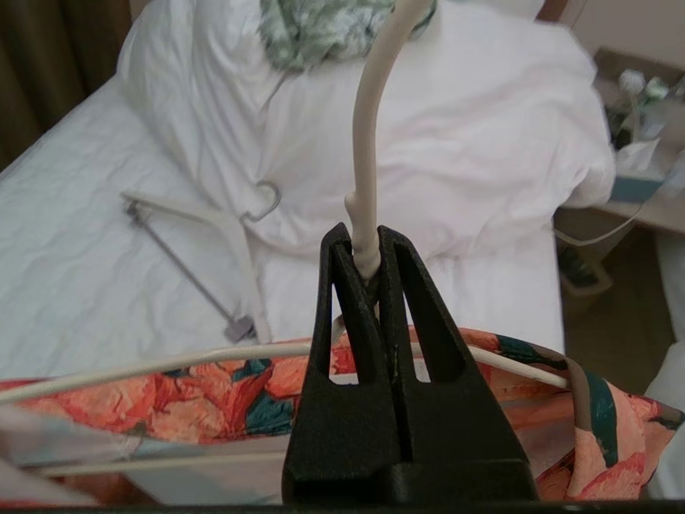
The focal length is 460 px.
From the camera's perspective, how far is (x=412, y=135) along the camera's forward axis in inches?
32.44

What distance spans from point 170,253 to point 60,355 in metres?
0.26

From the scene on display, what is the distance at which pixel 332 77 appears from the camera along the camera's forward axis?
31.20 inches

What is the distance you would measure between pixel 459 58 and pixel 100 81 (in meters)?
1.55

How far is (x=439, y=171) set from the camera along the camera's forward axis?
83.6 centimetres

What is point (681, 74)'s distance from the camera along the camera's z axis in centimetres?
143.7

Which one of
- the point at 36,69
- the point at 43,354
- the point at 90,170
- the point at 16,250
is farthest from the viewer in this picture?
the point at 36,69

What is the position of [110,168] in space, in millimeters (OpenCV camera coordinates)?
(-507, -192, 993)

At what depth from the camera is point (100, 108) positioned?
3.645 ft

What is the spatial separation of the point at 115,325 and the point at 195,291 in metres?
0.14

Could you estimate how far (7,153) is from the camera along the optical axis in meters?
1.54

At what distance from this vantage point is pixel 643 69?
1447 mm

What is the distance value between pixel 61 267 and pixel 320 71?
579 millimetres

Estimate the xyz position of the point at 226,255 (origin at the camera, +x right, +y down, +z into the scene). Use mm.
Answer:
(-227, -4, 896)

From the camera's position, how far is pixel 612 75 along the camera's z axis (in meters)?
1.47

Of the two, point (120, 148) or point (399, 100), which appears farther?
point (120, 148)

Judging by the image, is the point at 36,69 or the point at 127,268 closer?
the point at 127,268

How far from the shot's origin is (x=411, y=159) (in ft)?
2.69

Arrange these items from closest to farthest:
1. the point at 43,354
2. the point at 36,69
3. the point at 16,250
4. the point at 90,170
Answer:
the point at 43,354, the point at 16,250, the point at 90,170, the point at 36,69

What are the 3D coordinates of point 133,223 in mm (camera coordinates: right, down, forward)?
(-418, -66, 910)

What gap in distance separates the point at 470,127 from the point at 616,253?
1050mm

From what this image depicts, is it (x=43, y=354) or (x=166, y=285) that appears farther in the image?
(x=166, y=285)

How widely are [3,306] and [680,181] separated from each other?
1730 mm
